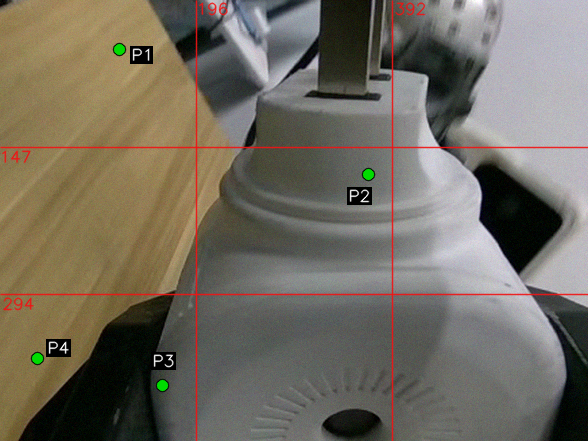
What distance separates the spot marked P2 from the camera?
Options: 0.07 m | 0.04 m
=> 0.07 m
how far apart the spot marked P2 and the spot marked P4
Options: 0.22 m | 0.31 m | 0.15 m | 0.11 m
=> 0.31 m
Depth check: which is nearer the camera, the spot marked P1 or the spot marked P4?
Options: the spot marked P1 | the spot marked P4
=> the spot marked P4
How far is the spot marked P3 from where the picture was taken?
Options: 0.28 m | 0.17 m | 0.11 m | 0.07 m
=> 0.07 m
